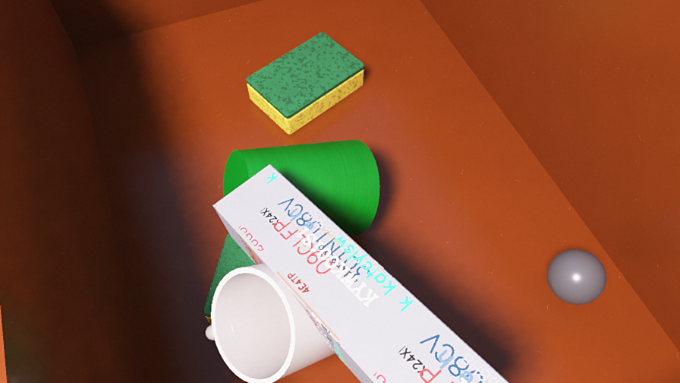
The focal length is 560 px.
1. distance from camera to the spot at (209, 374)? I need it in centimeters. Round it. Spell it out.
forty-one centimetres
2. camera-to-sponge at (305, 82) minus camera-to-ball at (576, 276)? I need it in centimeters. Round it. Spell it out.
twelve centimetres
3. Roughly how far is the ball at (576, 276) from the sponge at (305, 82) in the actual scene? I need it in centimeters. Round it. Spell it out.
twenty-nine centimetres
